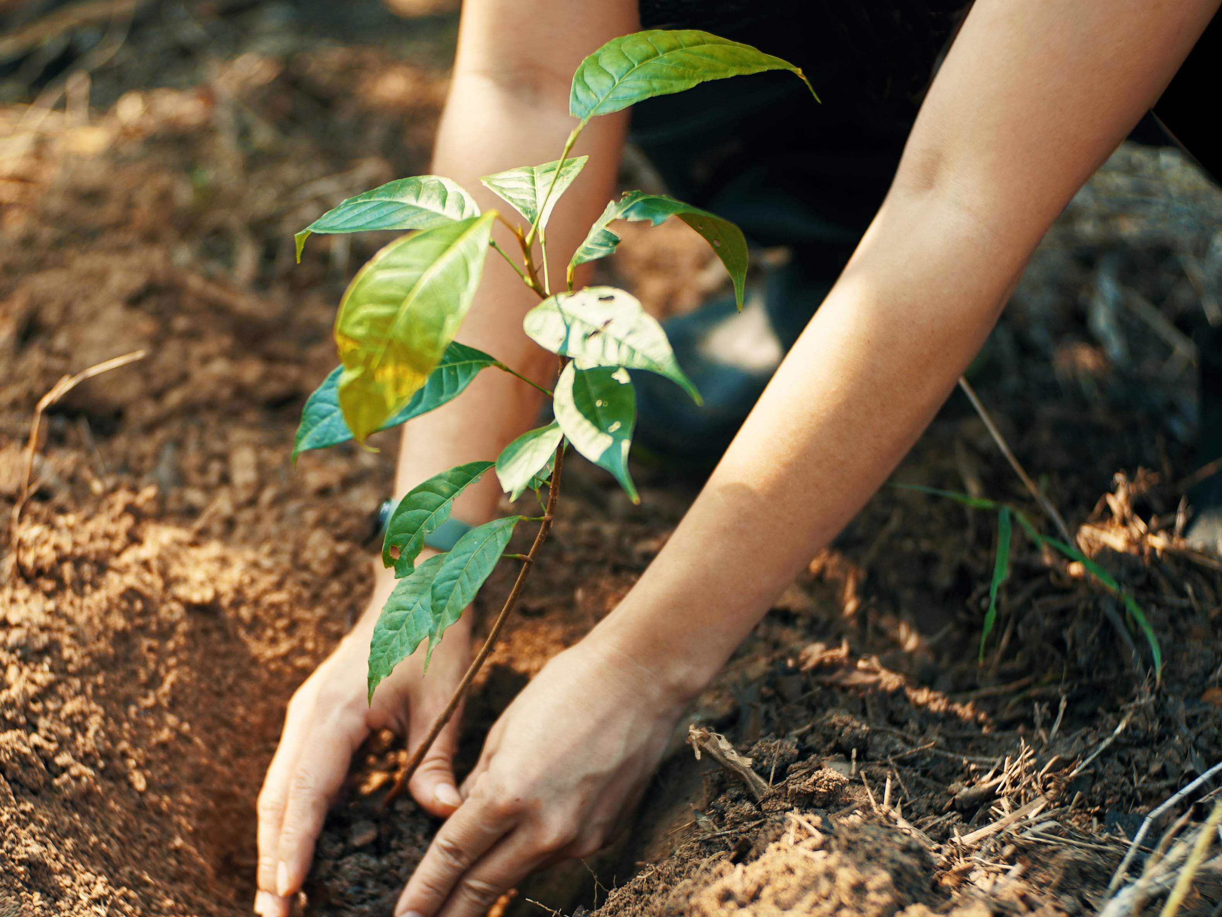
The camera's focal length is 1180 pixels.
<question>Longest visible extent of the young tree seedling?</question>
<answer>34.0 cm</answer>
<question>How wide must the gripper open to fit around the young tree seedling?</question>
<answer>17.8 cm</answer>
